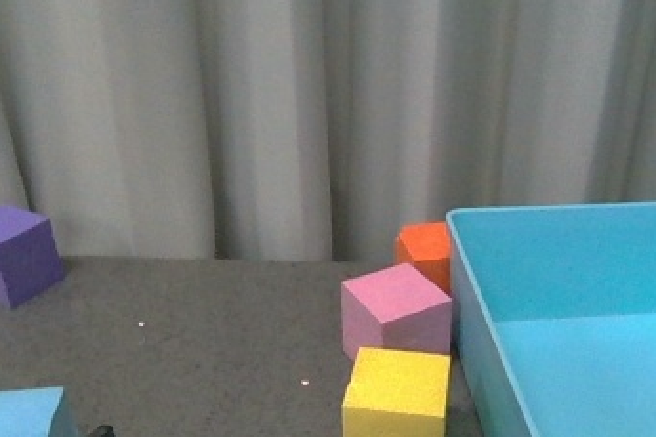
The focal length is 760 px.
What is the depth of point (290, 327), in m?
0.62
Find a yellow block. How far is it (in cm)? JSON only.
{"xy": [397, 386], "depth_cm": 44.9}
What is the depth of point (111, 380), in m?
0.56
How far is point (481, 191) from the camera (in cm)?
74.3
